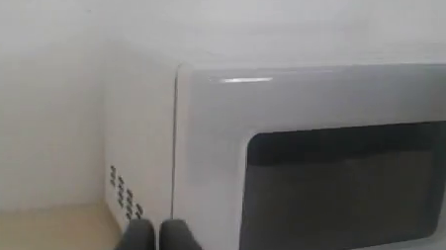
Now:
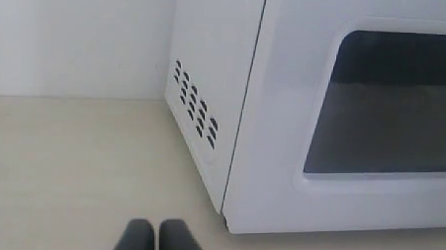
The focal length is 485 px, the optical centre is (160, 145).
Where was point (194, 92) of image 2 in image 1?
[129, 196]
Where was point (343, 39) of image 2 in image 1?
[249, 141]
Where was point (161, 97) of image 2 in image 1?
[101, 200]
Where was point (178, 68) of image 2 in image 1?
[113, 173]
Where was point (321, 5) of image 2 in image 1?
[225, 116]
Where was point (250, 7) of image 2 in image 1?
[166, 120]
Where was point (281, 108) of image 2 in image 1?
[206, 209]
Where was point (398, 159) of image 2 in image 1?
[321, 240]
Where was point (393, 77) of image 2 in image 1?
[300, 168]
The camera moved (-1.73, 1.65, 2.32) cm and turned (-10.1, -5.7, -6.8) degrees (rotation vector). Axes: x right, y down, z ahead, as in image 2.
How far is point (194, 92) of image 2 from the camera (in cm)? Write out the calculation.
Same point in image 1: (129, 196)
Lens distortion: small
With the camera's turn undone = (129, 196) rotated by (10.1, 5.7, 6.8) degrees = (177, 109)
Shift in x = 177 - 194 = -17 px
Pixels from centre = 177 - 160 = 17 px
Depth = (focal length * move right - pixels from centre * move ahead) / shift = (485 * (-1.73) - 17 * 2.32) / (-17) = (-839.05 - 39.44) / (-17) = -878.49 / (-17) = 51.7 cm
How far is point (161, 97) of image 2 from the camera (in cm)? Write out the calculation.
Same point in image 1: (101, 200)
Lens distortion: small
With the camera's turn undone = (101, 200) rotated by (10.1, 5.7, 6.8) degrees = (149, 110)
Shift in y = 110 - 97 = 13 px
Pixels from centre = 110 - 145 = -35 px
Depth = (focal length * move down - pixels from centre * move ahead) / shift = (485 * 1.65 - (-35) * 2.32) / 13 = (800.25 - (-81.2)) / 13 = 881.45 / 13 = 67.8 cm
